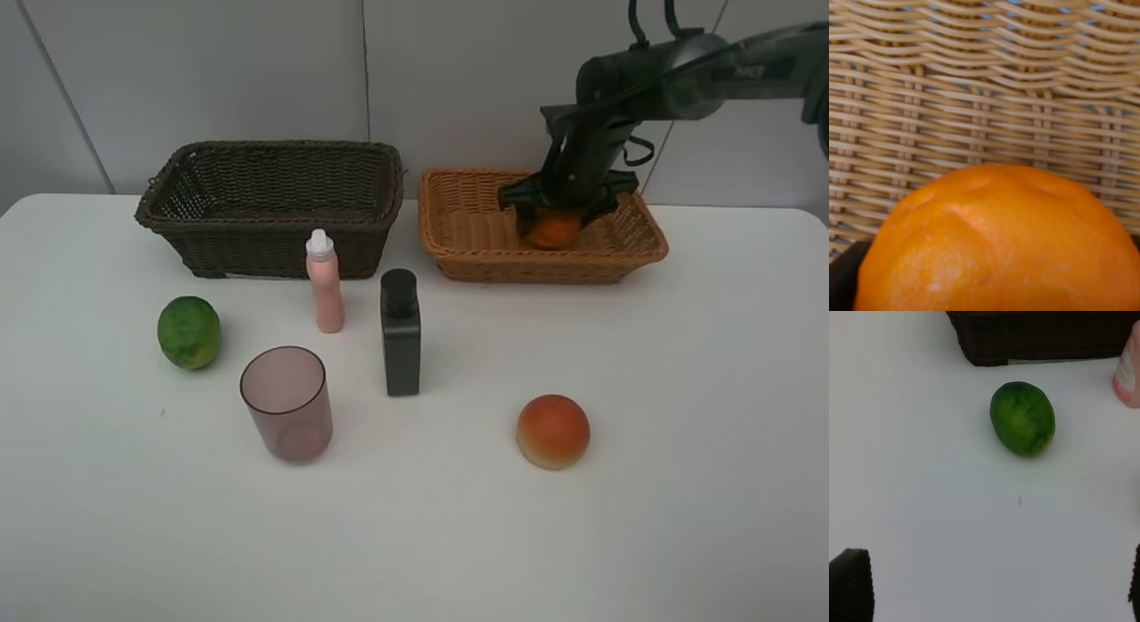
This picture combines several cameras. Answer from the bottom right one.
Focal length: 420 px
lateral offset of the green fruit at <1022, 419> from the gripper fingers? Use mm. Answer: right: 31
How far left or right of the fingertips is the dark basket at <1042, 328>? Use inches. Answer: right: 2.3
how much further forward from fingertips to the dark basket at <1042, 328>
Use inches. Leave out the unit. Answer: 15.8
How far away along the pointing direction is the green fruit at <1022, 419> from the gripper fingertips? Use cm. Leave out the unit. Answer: 29.9
